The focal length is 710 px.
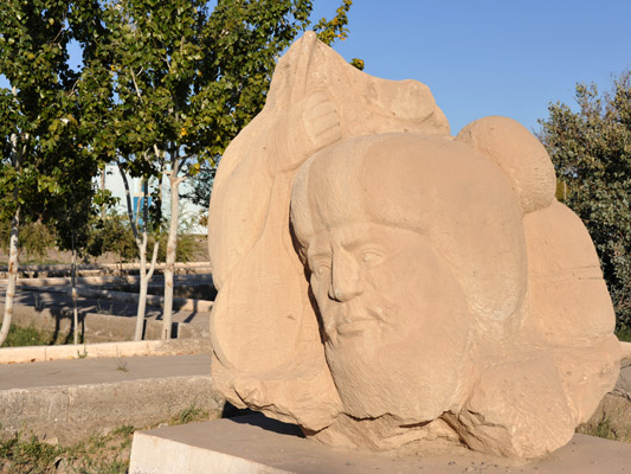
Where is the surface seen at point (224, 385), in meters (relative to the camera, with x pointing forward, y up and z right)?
(3.96, -0.82, -0.50)

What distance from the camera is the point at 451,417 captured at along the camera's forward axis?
3.67 m

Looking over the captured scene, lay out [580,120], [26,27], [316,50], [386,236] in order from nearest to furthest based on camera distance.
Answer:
1. [386,236]
2. [316,50]
3. [26,27]
4. [580,120]

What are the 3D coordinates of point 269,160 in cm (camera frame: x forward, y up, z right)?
(410, 44, -26)

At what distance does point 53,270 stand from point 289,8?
16.1 meters

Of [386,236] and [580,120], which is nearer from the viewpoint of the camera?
[386,236]

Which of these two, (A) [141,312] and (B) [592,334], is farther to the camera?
(A) [141,312]

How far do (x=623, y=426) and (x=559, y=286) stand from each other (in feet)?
9.85

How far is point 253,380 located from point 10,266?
5.89 meters

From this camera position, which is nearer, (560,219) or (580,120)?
(560,219)

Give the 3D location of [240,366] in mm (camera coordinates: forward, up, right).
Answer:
(3962, -717, -412)

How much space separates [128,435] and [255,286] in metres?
2.81

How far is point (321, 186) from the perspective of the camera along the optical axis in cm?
365

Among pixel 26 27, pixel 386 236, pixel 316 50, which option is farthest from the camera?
pixel 26 27

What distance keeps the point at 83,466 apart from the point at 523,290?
3745 millimetres

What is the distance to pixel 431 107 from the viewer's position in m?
4.40

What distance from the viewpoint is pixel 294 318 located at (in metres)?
4.10

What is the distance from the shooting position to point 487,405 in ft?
11.4

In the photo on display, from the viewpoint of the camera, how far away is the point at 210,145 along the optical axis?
8.92 m

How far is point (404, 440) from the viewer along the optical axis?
12.5 ft

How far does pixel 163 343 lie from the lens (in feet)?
28.9

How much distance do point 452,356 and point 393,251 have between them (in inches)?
22.6

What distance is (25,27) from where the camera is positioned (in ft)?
26.4
